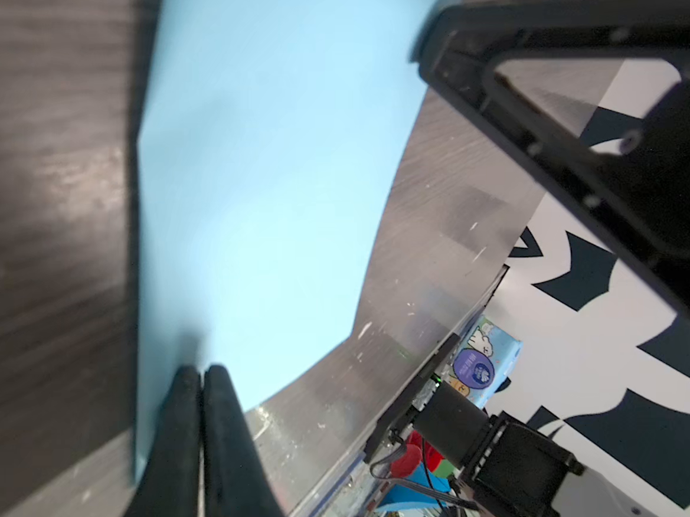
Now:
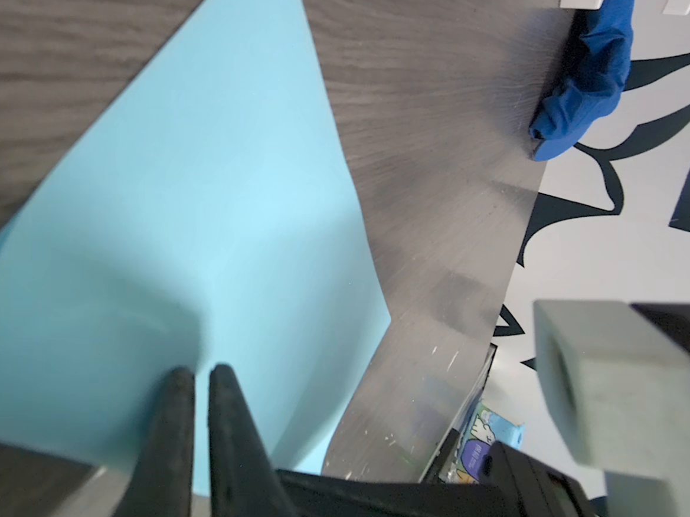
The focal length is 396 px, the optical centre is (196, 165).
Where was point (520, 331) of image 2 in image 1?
[539, 254]
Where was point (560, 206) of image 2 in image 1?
[616, 123]
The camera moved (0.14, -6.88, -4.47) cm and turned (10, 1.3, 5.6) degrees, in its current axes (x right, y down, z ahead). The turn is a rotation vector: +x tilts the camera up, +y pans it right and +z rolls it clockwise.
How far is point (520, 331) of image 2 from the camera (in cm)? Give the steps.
In image 1: (539, 254)
Lens distortion: small, but non-square pixels can throw off triangulation
Depth ≈ 63.4 cm
